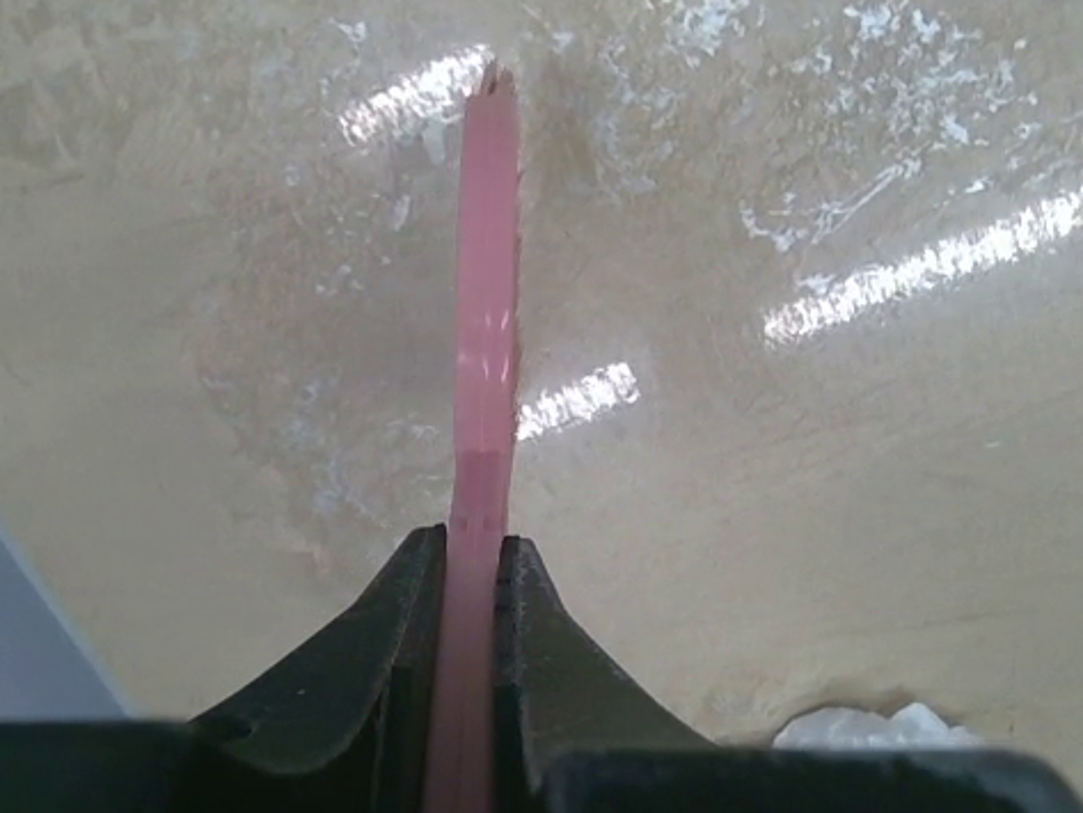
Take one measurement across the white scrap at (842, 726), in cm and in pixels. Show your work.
Real span ~ 6.6 cm
Edge pixels: (781, 728), (953, 724)
Span in pixels = sqrt((953 - 781)**2 + (728 - 724)**2) = 172 px
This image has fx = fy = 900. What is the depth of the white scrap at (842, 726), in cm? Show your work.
Distance = focal length * real span / span in pixels = 900 * 6.6 / 172 = 34.5 cm
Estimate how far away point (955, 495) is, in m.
0.309
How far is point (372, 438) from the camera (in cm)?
31.7
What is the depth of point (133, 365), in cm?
31.4
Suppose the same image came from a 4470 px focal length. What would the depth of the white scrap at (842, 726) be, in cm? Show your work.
Distance = focal length * real span / span in pixels = 4470 * 6.6 / 172 = 171.5 cm
